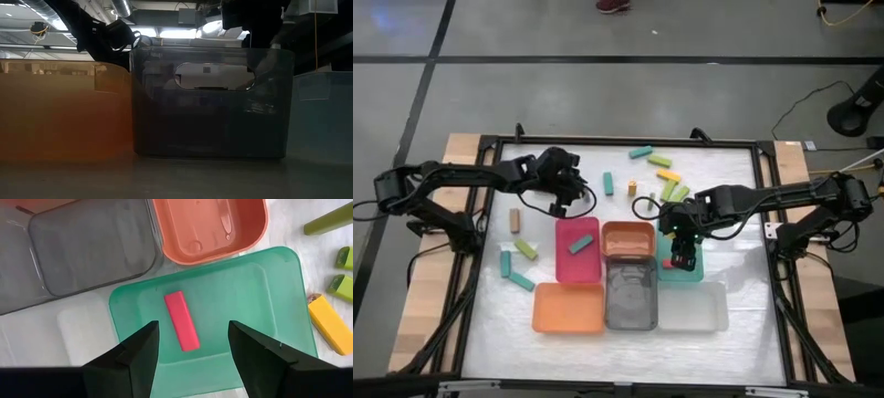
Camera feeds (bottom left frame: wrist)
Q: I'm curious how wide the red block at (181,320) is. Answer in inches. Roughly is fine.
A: That'd be about 1 inch.
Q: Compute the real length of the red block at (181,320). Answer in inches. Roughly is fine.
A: Best guess, 3 inches.
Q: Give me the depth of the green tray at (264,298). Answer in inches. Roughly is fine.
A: Looks like 9 inches.
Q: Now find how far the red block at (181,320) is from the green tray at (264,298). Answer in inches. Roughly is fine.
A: Around 4 inches.
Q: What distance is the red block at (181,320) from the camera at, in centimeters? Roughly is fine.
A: Roughly 23 centimeters.
